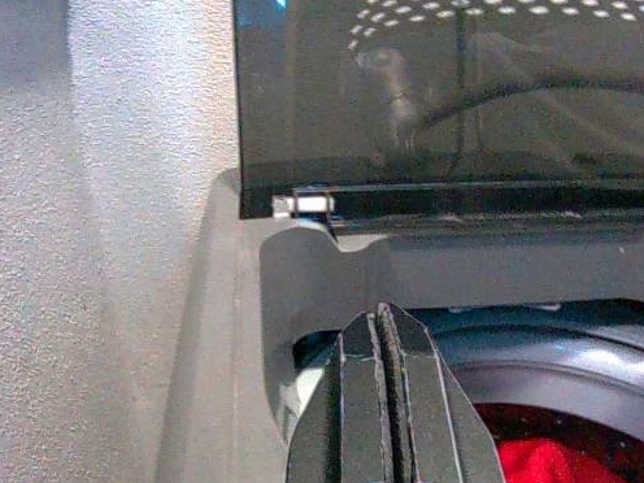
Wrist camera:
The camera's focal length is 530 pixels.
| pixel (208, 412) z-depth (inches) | 7.6 |
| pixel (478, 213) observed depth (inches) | 16.0 |
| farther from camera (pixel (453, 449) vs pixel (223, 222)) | pixel (223, 222) |
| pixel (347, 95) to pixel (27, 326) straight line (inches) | 10.6 |
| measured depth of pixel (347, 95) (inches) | 14.5 |
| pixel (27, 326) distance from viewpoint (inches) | 13.8 |
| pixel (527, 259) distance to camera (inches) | 16.3 |
